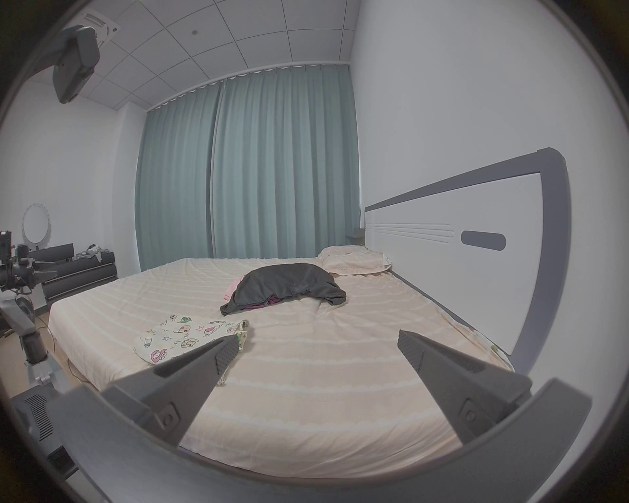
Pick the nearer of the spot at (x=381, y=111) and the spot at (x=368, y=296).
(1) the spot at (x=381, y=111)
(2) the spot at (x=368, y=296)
(2) the spot at (x=368, y=296)
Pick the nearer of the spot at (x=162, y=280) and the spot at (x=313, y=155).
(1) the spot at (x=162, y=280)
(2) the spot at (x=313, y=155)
(1) the spot at (x=162, y=280)
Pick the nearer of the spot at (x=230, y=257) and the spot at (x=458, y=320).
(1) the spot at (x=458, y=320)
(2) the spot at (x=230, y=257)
(1) the spot at (x=458, y=320)
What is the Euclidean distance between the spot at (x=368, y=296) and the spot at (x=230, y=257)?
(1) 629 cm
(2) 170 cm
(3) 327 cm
(2) 170 cm
